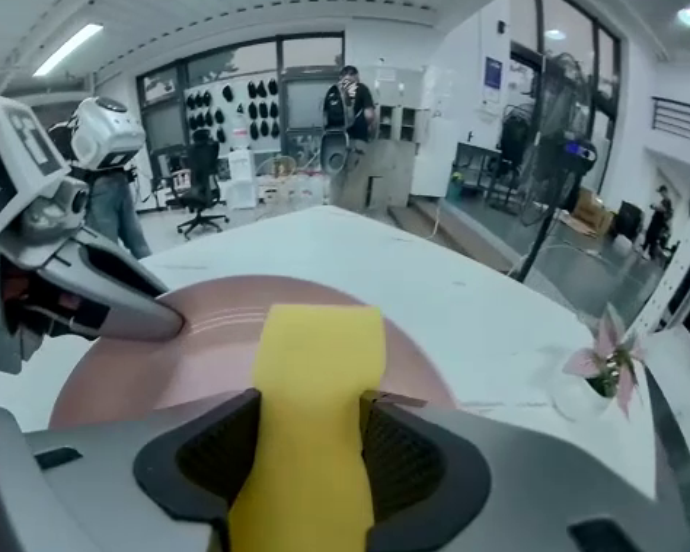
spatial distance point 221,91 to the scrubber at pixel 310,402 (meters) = 4.187
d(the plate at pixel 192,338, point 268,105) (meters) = 3.827
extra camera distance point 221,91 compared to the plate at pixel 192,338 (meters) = 2.331
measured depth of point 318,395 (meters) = 0.100
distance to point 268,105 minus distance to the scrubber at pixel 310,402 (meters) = 2.627
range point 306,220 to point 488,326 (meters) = 0.367
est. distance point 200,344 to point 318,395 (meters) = 0.110
